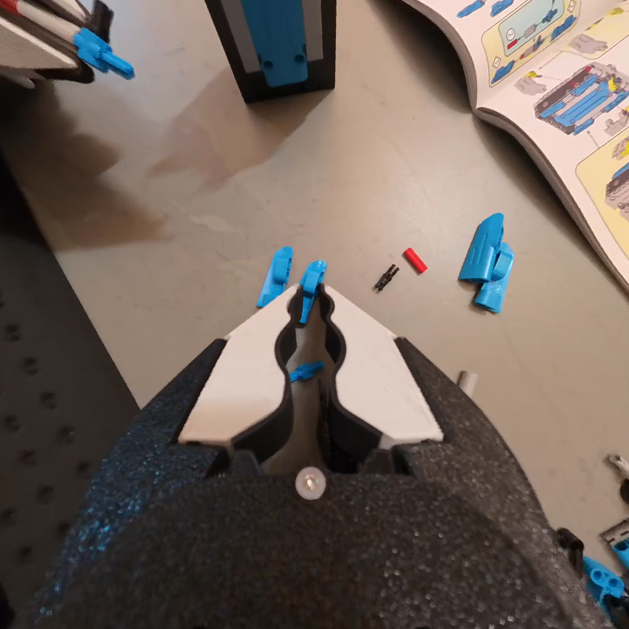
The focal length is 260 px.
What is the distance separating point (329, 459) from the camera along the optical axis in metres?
0.15

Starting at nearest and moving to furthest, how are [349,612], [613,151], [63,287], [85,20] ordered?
[349,612] < [85,20] < [613,151] < [63,287]

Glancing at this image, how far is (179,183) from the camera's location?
16.5 centimetres

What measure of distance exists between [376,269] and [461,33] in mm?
125

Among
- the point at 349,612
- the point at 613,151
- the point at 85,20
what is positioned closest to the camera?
the point at 349,612

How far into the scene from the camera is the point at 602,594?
131 millimetres

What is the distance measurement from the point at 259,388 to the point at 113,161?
0.615ft

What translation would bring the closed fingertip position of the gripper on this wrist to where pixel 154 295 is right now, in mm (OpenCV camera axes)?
(-97, 4, 10)

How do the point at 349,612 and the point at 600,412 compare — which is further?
the point at 600,412

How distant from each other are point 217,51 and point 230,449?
8.95 inches

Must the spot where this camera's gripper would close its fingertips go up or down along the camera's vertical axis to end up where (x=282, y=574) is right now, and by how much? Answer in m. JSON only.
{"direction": "down", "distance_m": 0.055}

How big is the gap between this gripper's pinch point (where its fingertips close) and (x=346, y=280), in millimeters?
21

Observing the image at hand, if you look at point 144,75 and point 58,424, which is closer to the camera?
point 58,424

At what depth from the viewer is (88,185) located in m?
0.17

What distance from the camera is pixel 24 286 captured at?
0.492ft

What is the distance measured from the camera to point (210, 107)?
165 mm

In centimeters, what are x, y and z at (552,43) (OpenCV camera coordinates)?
(13.2, -15.0, 14.6)

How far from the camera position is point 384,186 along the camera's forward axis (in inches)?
6.15

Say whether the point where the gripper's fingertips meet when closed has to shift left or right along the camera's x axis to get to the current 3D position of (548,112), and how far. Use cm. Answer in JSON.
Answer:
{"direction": "right", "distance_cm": 12.3}

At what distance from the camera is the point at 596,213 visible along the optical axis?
0.455 feet

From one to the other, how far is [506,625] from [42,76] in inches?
7.00

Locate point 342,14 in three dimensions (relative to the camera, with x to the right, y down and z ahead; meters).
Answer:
(0.017, -0.183, 0.162)

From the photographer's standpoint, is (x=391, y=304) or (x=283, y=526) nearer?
(x=283, y=526)

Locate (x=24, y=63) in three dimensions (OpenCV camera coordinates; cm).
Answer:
(-9.2, -8.0, 8.4)

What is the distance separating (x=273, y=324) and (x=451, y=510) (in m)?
0.07

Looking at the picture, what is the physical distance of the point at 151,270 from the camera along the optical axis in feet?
0.54

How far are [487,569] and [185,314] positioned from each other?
0.16 m
